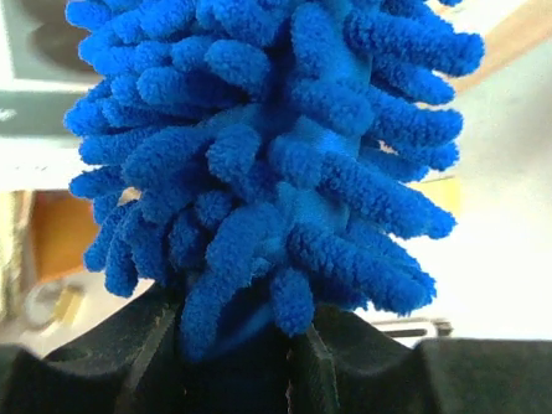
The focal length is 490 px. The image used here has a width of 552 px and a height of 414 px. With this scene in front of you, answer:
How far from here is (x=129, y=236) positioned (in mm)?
106

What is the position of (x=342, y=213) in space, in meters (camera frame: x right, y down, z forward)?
(0.014, 0.001, 0.107)

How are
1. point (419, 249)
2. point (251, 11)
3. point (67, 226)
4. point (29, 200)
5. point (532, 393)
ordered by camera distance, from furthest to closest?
point (67, 226) → point (419, 249) → point (29, 200) → point (251, 11) → point (532, 393)

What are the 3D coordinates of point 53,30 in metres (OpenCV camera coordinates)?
(-0.147, -0.117, 0.311)

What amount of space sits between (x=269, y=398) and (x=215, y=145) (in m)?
0.06

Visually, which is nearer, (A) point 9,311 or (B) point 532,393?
(B) point 532,393

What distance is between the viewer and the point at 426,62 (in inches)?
3.73

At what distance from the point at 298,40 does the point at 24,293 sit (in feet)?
2.13

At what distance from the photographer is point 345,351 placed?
0.08 m

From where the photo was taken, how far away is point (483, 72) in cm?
51.9

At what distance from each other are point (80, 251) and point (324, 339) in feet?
2.35

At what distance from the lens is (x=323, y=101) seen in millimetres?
93

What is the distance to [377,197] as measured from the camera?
96 millimetres

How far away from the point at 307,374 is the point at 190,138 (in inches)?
2.01

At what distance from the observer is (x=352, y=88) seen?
99 mm

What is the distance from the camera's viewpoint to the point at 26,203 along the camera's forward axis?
0.52 metres

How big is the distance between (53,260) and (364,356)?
0.71 m

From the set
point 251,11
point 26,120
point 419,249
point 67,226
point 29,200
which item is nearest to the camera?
point 251,11

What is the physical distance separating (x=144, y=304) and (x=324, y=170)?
0.05m

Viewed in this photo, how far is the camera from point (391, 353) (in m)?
0.07

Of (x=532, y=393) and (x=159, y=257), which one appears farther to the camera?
(x=159, y=257)

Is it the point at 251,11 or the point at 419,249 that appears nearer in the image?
the point at 251,11

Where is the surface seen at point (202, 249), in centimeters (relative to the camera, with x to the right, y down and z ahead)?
(-1.6, 0.9, 10.3)
